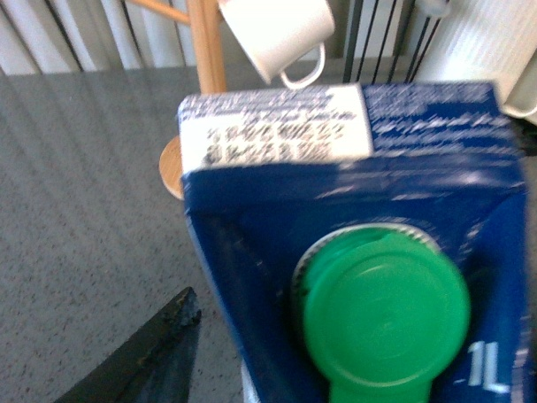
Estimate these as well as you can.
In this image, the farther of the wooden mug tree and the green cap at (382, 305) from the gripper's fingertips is the wooden mug tree.
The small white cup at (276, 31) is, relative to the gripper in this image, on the left.
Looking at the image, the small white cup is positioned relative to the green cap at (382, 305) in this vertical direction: up.
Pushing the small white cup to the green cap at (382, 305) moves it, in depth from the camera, closer
